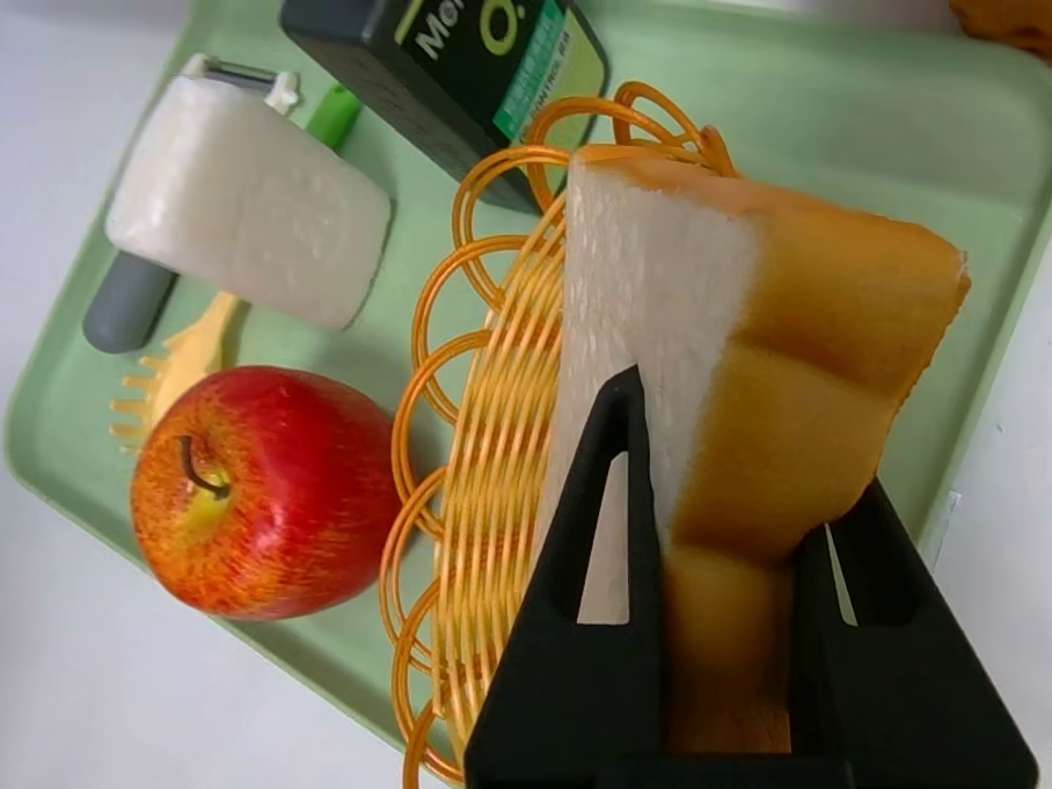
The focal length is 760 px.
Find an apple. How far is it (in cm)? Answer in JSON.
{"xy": [265, 505], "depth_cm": 20.4}
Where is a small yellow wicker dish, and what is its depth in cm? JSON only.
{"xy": [502, 424], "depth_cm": 20.9}
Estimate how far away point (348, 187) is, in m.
0.270
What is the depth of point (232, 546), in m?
0.204
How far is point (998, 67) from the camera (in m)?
0.227
